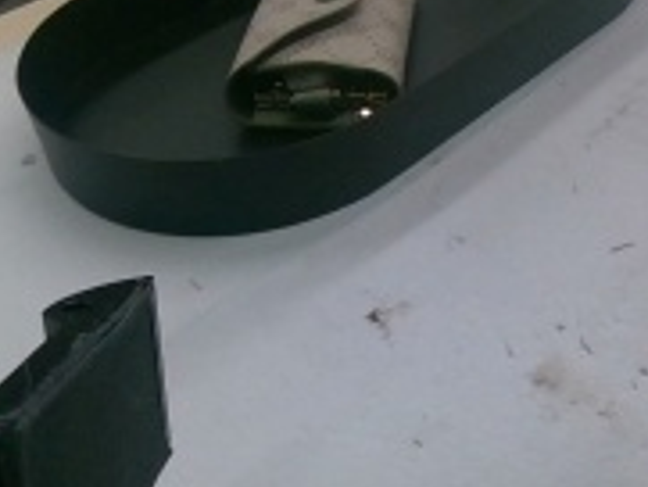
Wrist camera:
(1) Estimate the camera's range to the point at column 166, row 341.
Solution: Maybe 22.0 cm.
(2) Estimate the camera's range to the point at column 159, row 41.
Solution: Maybe 34.3 cm.
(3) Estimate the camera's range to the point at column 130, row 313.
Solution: Maybe 9.6 cm.
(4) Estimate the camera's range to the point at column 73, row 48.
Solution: Maybe 31.7 cm.
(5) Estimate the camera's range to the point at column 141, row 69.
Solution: Maybe 33.4 cm.
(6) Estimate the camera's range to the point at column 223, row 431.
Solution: Maybe 19.5 cm.
